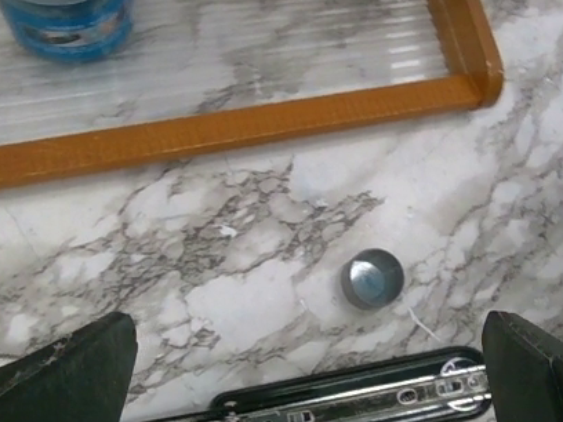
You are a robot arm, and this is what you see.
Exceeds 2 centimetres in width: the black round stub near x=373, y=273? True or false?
True
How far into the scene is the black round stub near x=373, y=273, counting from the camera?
33.5 centimetres
